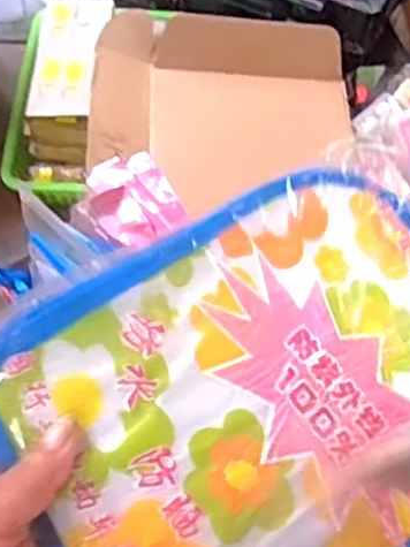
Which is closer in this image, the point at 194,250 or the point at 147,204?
the point at 194,250

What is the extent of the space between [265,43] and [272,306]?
716 mm

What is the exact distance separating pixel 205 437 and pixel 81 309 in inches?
3.23

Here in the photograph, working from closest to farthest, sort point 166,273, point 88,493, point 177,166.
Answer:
1. point 88,493
2. point 166,273
3. point 177,166

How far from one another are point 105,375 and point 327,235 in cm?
14.7

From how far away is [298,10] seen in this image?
1044mm

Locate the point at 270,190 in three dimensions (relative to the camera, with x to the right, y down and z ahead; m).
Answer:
(0.035, -0.045, 0.420)

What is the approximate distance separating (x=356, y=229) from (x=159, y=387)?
151mm

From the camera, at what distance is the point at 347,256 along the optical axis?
0.432 m

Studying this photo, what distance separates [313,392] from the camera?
39.0 centimetres

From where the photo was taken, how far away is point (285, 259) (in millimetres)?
411

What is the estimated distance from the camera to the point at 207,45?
40.59 inches

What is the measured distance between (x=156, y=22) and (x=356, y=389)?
763 millimetres

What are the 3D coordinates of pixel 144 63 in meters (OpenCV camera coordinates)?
(-0.078, -0.272, 1.015)

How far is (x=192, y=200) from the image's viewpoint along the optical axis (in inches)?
37.48

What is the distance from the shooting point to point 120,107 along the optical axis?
0.979 metres

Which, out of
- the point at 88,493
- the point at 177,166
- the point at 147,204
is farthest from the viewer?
the point at 177,166

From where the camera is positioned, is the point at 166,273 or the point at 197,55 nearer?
the point at 166,273

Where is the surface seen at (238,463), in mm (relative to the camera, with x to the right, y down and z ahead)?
(16, 88, 367)

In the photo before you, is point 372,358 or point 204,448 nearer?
point 204,448

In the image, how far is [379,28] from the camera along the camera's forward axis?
1003 mm

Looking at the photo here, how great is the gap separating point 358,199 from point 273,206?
57 mm

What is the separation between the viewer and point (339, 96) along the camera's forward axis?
3.449 feet
